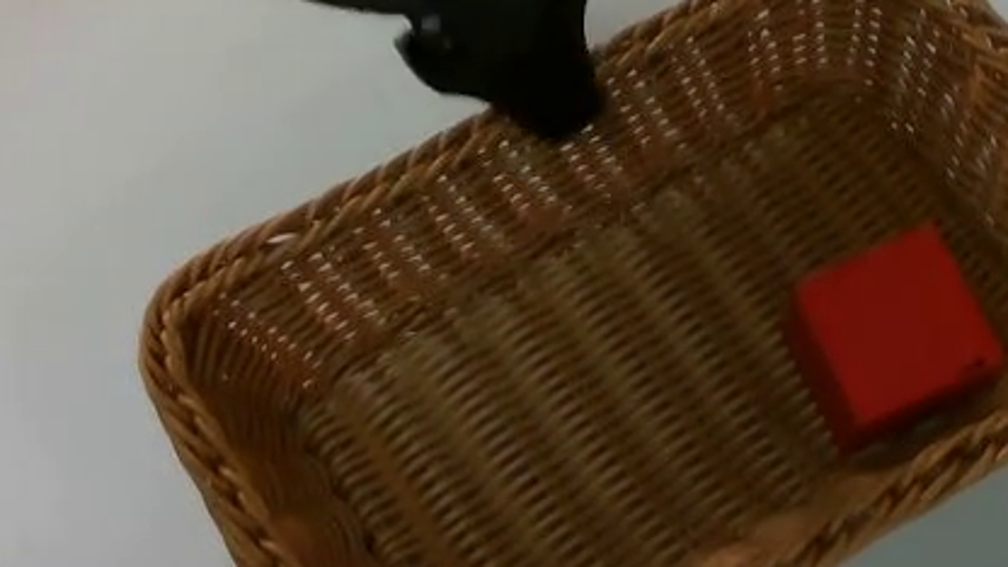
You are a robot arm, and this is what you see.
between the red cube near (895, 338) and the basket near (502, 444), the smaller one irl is the red cube.
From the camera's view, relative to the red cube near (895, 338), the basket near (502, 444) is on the left.
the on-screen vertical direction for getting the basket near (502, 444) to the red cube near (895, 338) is up
